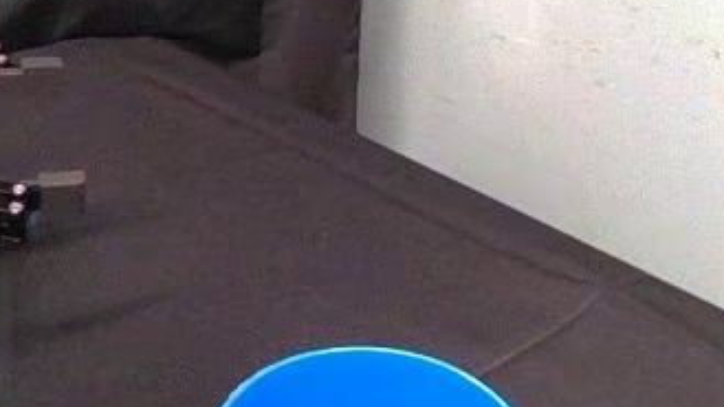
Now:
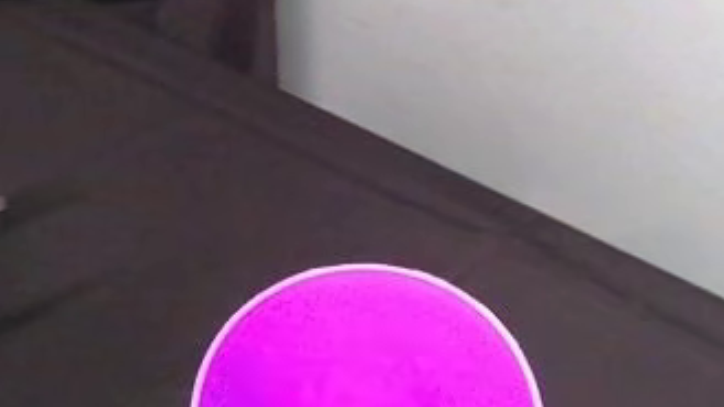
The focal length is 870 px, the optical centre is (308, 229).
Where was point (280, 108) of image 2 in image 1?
[367, 154]
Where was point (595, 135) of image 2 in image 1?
[690, 223]
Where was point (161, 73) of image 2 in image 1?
[246, 114]
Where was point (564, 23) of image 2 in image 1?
[664, 103]
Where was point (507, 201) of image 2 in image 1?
[609, 259]
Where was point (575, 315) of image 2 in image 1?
[689, 377]
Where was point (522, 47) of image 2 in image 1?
[617, 128]
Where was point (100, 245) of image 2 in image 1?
[170, 262]
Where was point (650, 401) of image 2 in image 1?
out of view
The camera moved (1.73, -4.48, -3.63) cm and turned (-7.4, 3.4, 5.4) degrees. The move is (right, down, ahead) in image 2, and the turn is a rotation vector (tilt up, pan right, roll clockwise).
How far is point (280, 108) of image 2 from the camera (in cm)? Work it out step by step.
In image 1: (367, 154)
Lens distortion: small
Without the rotation = (367, 154) rotated by (7.4, -3.4, -5.4) degrees = (303, 36)
Parallax in y = 36 - 108 = -72 px
Pixels from centre = 36 - 229 = -193 px
Depth = (focal length × move down - pixels from centre × move ahead) / parallax = (870 × (-4.48) - (-193) × (-3.63)) / (-72) = (-3897.6 - 700.59) / (-72) = -4598.19 / (-72) = 63.9 cm
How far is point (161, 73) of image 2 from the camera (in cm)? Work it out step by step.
In image 1: (246, 114)
Lens distortion: small
Without the rotation = (246, 114) rotated by (7.4, -3.4, -5.4) degrees = (175, 5)
Parallax in y = 5 - 73 = -68 px
Pixels from centre = 5 - 229 = -224 px
Depth = (focal length × move down - pixels from centre × move ahead) / parallax = (870 × (-4.48) - (-224) × (-3.63)) / (-68) = (-3897.6 - 813.12) / (-68) = -4710.72 / (-68) = 69.3 cm
